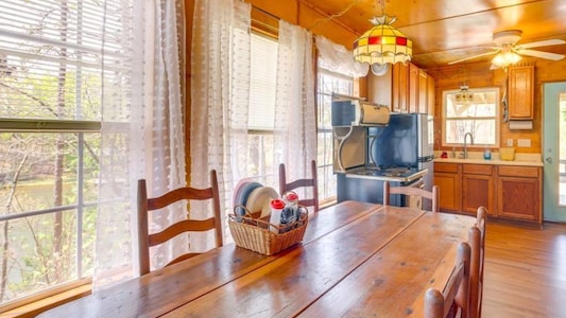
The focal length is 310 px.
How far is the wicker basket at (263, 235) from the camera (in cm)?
132.9
